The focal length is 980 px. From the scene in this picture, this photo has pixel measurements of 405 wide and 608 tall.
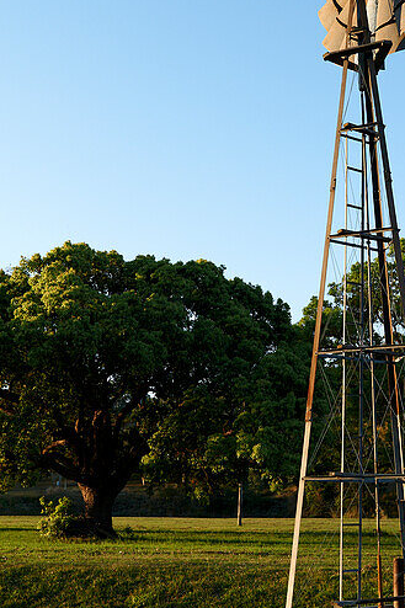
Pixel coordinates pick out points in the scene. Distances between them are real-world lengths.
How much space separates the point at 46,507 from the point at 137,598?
10.4m

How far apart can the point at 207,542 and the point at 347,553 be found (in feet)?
17.2

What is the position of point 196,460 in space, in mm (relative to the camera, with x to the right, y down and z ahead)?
(-138, 4305, 27769)

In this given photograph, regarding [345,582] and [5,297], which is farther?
[5,297]

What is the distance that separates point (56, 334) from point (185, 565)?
887 cm

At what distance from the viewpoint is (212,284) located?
3040 centimetres

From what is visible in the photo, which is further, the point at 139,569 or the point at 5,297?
the point at 5,297

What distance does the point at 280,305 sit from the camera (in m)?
32.7

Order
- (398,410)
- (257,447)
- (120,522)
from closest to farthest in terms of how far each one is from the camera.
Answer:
(398,410), (257,447), (120,522)

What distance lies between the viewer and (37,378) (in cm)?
2815

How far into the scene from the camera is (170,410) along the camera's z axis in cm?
2889

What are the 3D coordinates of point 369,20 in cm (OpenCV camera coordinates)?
(248, -421, 1403)

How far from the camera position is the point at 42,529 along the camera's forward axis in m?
28.4

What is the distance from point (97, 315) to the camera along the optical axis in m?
27.8

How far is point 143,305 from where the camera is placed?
28333 millimetres

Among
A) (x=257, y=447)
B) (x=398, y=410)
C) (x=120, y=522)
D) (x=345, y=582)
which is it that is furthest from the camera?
(x=120, y=522)

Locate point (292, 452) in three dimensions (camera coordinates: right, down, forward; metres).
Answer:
(2.40, 3.88, 26.23)

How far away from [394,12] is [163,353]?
601 inches

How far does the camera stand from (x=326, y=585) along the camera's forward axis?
1875cm

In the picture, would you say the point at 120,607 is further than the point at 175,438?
No

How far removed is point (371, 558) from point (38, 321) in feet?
36.9

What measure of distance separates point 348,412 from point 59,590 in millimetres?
13078

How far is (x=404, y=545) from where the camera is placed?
14.5 metres
